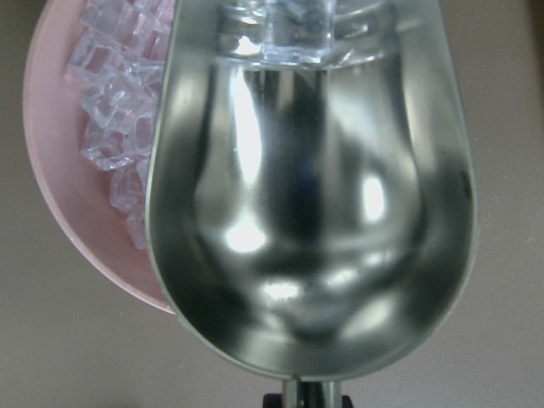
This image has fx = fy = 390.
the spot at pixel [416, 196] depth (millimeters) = 136
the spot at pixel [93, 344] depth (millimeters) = 266
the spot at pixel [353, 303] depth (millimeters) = 132
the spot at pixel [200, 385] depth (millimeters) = 275
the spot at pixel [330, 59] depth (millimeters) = 143
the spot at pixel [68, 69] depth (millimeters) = 190
